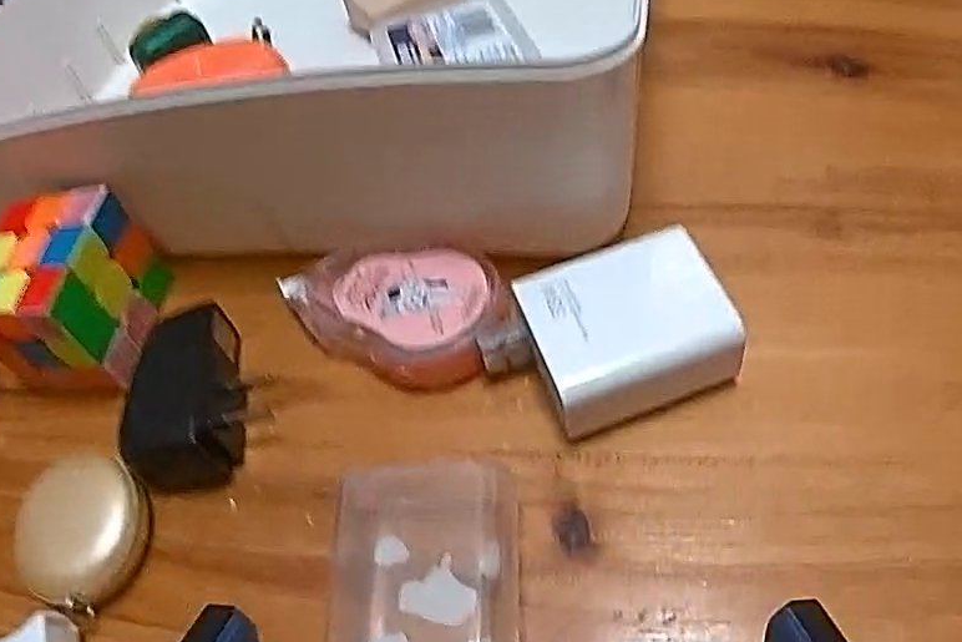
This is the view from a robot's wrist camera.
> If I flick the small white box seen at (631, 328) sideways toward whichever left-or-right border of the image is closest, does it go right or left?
Right
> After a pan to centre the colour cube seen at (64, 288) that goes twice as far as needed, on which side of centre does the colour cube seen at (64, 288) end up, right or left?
Right
